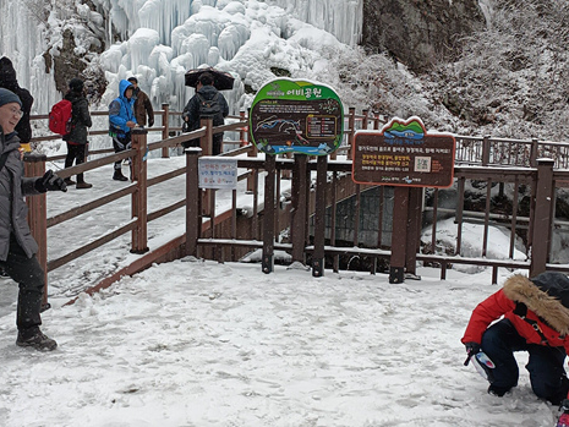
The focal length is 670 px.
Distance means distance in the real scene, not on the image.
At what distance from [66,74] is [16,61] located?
2113 mm

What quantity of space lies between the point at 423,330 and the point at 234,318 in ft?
5.34

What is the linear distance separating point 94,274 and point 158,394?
283cm

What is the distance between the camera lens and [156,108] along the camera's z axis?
22.2 m

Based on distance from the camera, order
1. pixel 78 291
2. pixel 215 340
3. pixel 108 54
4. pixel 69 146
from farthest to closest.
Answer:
pixel 108 54 → pixel 69 146 → pixel 78 291 → pixel 215 340

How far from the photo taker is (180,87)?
22213 millimetres

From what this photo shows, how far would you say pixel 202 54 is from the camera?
2317cm

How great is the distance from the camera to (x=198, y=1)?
2458 cm

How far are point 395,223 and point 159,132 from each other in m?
16.5

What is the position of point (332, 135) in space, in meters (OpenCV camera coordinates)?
(0.52, -0.85, 7.28)

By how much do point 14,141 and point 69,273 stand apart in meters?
2.45

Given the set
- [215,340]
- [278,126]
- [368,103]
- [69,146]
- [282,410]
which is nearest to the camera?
[282,410]

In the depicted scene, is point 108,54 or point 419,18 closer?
point 108,54

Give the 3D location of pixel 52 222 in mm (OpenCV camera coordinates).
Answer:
(-2047, 75, 5854)

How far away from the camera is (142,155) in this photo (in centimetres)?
728

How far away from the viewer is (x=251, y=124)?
747 centimetres

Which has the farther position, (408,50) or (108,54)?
(408,50)

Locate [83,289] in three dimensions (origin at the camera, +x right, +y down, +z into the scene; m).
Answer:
(-1.91, 0.72, 6.33)

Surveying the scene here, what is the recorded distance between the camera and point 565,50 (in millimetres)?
30139

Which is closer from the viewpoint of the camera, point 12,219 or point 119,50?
point 12,219

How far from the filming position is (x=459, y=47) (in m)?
31.0

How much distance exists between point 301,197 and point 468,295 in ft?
6.77

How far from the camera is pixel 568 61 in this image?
2927cm
